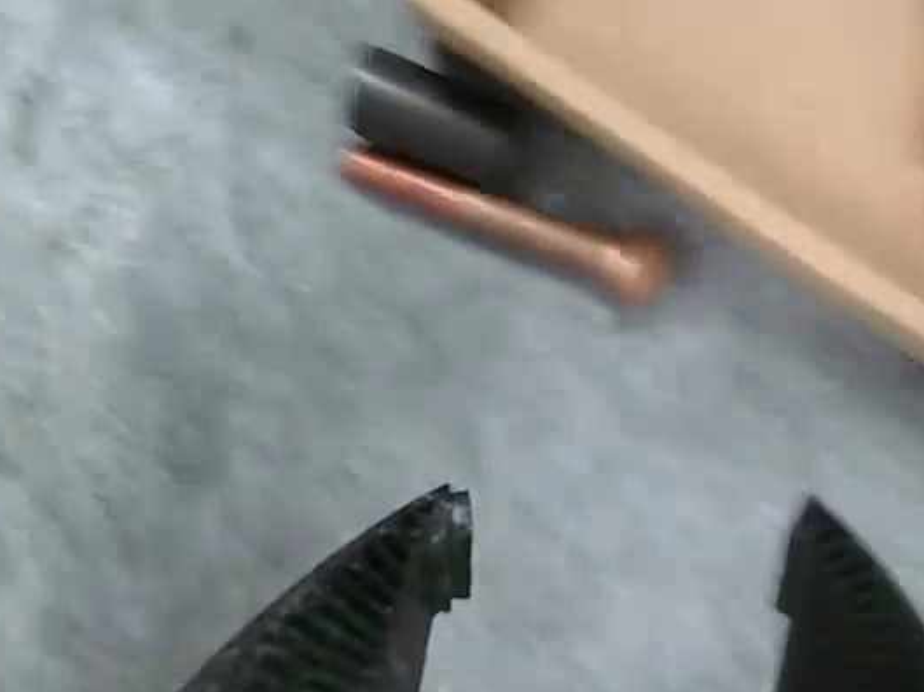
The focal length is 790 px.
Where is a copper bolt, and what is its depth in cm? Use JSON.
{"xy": [631, 264], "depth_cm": 16.9}
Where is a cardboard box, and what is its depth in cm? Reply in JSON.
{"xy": [774, 110], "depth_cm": 17.3}
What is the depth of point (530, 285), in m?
0.18
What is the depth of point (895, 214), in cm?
17.8
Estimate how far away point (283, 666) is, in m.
0.09
